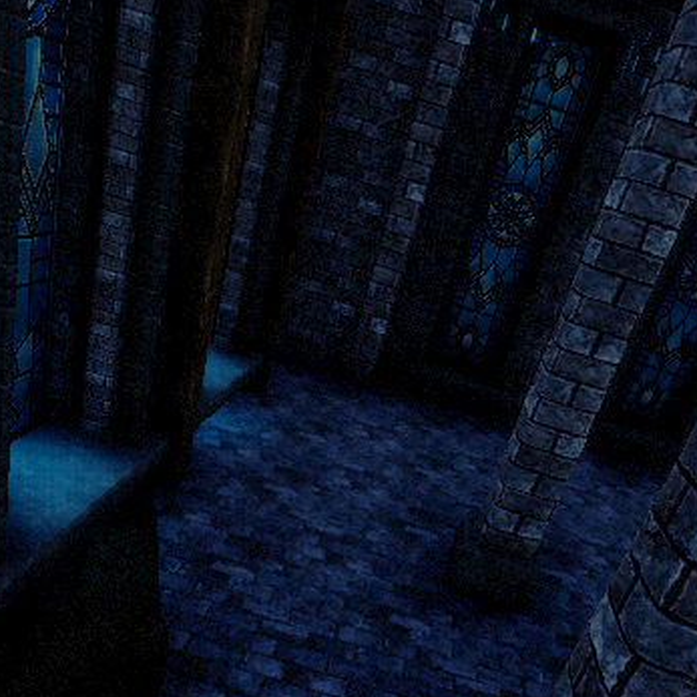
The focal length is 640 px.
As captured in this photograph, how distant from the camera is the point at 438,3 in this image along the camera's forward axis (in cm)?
899

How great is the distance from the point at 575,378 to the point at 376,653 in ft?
8.49

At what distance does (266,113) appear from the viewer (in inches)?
290

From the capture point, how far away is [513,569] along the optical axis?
5.23m

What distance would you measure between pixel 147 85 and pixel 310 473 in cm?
396

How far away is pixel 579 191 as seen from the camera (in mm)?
9346

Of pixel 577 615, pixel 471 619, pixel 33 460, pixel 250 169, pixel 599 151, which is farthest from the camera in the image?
pixel 599 151

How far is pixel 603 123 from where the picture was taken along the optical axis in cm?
904

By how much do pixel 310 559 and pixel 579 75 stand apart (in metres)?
7.51

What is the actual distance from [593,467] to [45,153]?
815 cm

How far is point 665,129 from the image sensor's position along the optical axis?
445 centimetres

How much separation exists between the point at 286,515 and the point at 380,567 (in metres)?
1.07

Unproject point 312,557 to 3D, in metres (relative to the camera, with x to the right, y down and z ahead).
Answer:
(-0.32, 1.86, 5.46)

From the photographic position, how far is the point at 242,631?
4.38 metres

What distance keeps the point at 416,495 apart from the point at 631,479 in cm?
428

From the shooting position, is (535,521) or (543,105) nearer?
(535,521)

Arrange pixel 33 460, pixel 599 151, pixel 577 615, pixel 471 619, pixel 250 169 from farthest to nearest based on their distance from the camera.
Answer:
pixel 599 151
pixel 250 169
pixel 577 615
pixel 471 619
pixel 33 460

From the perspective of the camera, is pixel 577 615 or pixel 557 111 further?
pixel 557 111

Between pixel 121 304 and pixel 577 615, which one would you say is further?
pixel 577 615

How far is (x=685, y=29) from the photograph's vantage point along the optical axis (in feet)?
14.4

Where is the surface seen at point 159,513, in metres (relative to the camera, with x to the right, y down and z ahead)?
(-1.64, 1.47, 5.56)

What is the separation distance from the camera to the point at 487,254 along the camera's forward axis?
997cm

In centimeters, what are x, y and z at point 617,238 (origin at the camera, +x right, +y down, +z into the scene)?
(191, -74, 464)
